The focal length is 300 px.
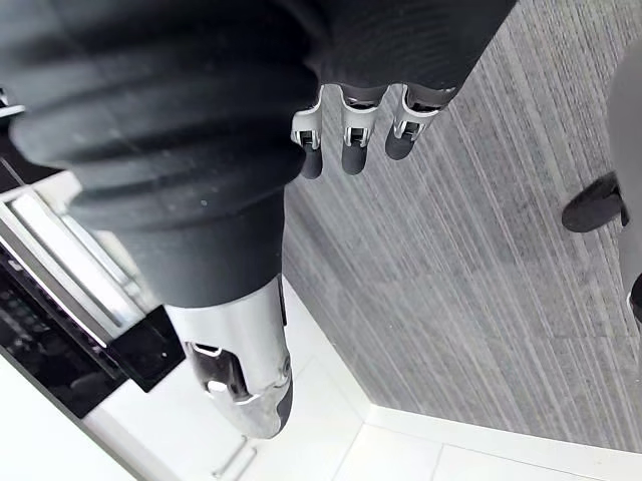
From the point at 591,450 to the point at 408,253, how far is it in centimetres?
73.3

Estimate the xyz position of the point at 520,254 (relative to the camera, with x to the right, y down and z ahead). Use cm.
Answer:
(42.3, 0.7, 62.1)

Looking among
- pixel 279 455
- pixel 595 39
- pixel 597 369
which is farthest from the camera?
pixel 279 455

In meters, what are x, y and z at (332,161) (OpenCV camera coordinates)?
(0.049, -0.226, 0.770)

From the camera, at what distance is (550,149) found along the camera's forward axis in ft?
1.655

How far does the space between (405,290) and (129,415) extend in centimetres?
81.0

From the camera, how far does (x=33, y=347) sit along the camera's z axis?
2.285ft

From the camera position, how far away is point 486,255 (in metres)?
0.666

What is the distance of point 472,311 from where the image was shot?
0.763m

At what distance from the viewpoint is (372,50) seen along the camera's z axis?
0.073 m

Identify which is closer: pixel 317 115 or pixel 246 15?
pixel 246 15

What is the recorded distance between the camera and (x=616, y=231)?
50.7 centimetres

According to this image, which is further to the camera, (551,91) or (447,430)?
(447,430)

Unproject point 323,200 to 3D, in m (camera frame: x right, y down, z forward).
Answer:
(0.029, -0.141, 0.854)

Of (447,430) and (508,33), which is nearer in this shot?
(508,33)

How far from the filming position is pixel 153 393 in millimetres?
837

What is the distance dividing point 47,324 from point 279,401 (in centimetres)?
90.7

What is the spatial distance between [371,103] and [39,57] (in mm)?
118

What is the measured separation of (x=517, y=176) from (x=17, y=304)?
43.25 inches

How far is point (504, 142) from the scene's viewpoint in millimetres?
537

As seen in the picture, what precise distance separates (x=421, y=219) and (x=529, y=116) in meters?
0.279

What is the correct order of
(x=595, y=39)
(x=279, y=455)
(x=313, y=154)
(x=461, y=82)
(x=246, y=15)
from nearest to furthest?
1. (x=246, y=15)
2. (x=461, y=82)
3. (x=313, y=154)
4. (x=595, y=39)
5. (x=279, y=455)

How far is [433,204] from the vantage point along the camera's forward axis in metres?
0.675
